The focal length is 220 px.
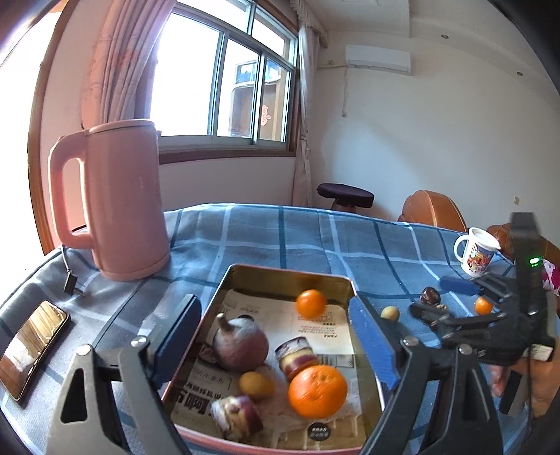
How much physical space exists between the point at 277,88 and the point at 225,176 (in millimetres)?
1245

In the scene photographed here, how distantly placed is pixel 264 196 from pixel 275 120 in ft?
2.82

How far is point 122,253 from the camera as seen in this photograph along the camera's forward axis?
25.3 cm

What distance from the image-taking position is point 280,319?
23.7cm

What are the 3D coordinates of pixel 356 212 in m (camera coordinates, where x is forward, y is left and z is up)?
(2.321, -0.955, 0.309)

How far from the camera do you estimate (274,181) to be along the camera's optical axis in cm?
206.9

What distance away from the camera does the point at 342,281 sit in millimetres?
247

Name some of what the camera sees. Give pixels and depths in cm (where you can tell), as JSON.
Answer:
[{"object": "small yellow fruit", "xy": [256, 385], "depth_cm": 13.7}, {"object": "tiny orange fruit", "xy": [483, 306]}, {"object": "tin", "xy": [284, 272], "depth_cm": 25.3}]

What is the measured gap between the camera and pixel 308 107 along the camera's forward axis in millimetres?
2018

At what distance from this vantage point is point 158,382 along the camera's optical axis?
0.06 metres

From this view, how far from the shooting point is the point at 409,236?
1.370 ft

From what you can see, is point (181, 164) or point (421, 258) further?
point (181, 164)

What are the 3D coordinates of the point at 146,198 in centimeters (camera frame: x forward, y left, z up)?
(26.9, 18.5, 6.0)

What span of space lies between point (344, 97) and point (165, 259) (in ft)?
8.66

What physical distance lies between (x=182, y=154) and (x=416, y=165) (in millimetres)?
2319

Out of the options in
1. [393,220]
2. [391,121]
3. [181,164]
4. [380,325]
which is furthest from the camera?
[393,220]

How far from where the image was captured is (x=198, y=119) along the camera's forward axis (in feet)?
3.89

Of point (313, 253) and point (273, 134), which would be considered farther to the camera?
point (273, 134)
